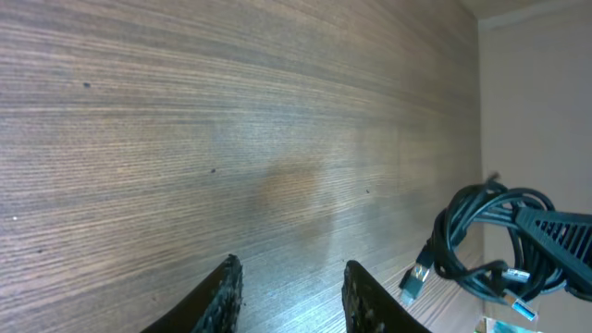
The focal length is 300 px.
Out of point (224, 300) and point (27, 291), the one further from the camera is point (27, 291).
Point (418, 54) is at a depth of 0.510 metres.
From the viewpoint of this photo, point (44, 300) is 0.165 metres away.
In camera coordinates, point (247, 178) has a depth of 0.261 metres.
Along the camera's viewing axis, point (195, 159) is 0.227 metres out.
